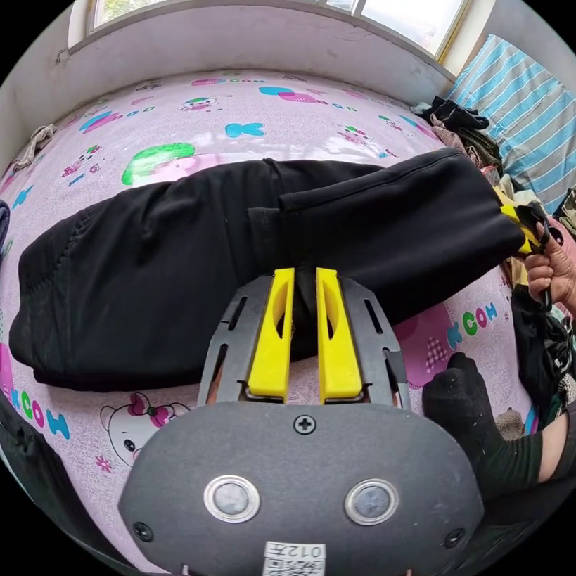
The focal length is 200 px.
Does the surface at (151, 391) lie beyond 3 inches of the camera?
Yes
Determine the distance from the surface at (151, 391) to the surface at (164, 126).
About 23.7 inches apart.
Estimate how far from the lens the surface at (375, 126) is.
Roughly 21.4 inches from the viewpoint.
Can you tell how far the surface at (299, 100) is from the camera?
The depth is 20.7 inches.
quick check: the surface at (430, 119) or the surface at (441, 318) closer to cam?
Looks like the surface at (441, 318).
Looking at this photo, what's the depth of the surface at (231, 122)?
Roughly 15.4 inches.
From the camera, how far is the surface at (164, 126)?
Maybe 14.2 inches.
